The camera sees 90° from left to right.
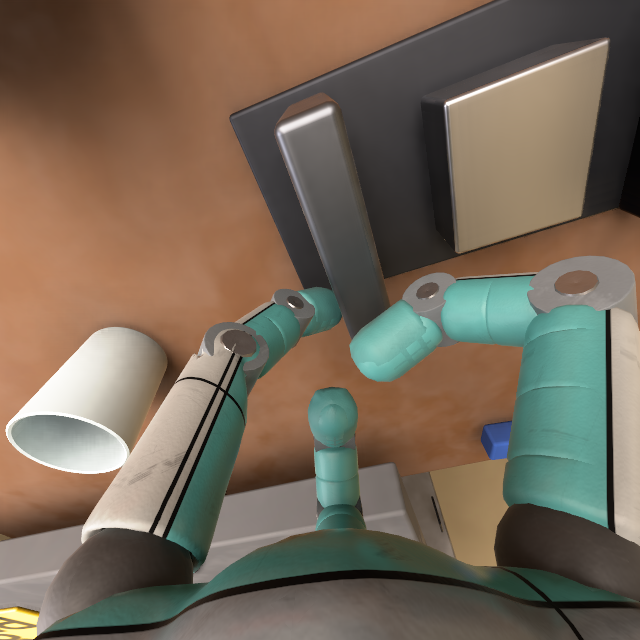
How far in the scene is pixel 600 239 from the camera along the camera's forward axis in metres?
0.176

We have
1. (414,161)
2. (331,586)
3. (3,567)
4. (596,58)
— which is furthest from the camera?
(3,567)

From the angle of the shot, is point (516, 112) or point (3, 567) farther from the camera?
point (3, 567)

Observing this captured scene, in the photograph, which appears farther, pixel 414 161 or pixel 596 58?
pixel 414 161

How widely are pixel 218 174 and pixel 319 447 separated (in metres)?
0.131

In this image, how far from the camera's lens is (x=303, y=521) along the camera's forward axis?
212mm

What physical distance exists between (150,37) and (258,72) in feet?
0.134

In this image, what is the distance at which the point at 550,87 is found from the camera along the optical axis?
4.12 inches

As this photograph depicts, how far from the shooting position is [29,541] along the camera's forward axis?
274 mm

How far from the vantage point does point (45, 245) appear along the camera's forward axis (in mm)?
168

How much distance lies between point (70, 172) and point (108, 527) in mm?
165

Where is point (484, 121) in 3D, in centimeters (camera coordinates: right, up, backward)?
(5.7, 6.9, -11.0)

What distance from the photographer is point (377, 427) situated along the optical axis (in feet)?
0.909

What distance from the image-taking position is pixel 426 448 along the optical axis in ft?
0.984

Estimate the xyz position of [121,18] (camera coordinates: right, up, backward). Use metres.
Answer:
(-0.073, 0.111, -0.117)

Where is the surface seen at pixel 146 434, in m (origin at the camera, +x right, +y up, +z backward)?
(-0.033, -0.022, -0.061)

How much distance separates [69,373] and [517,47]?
0.818ft

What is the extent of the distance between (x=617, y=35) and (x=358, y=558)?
0.192 meters

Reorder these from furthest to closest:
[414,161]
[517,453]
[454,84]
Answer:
1. [414,161]
2. [454,84]
3. [517,453]

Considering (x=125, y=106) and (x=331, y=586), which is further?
(x=125, y=106)

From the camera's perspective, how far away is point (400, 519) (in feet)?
0.661

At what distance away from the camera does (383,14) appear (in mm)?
118
